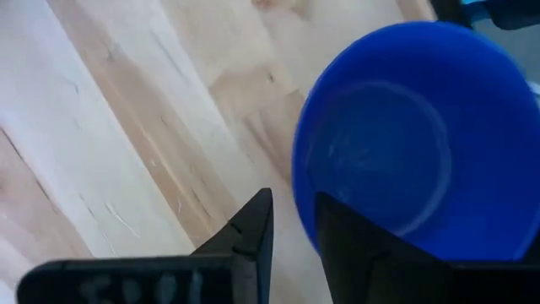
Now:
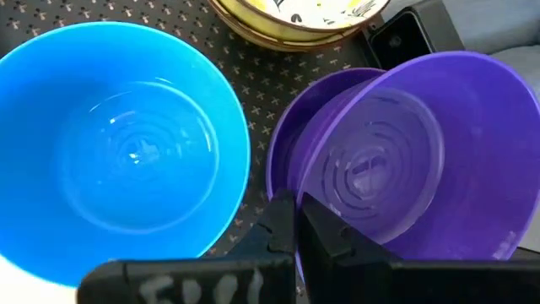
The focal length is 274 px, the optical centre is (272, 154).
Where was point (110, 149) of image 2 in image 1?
out of view
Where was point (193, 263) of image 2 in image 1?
on the gripper
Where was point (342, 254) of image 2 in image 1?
on the gripper
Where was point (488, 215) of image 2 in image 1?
out of view
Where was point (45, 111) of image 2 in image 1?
out of view
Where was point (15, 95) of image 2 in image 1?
out of view
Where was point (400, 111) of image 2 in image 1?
out of view
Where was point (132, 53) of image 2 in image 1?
out of view
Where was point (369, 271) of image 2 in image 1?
on the gripper
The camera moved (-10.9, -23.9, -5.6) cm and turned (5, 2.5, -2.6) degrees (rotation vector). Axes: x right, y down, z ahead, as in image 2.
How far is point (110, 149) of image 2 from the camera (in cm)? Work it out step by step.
Match in image 1: out of view, so can't triangulate
Estimated depth: about 16.2 cm
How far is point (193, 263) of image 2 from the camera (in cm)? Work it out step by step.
Match in image 1: it moves with the camera, so can't triangulate
Estimated depth: about 3.6 cm
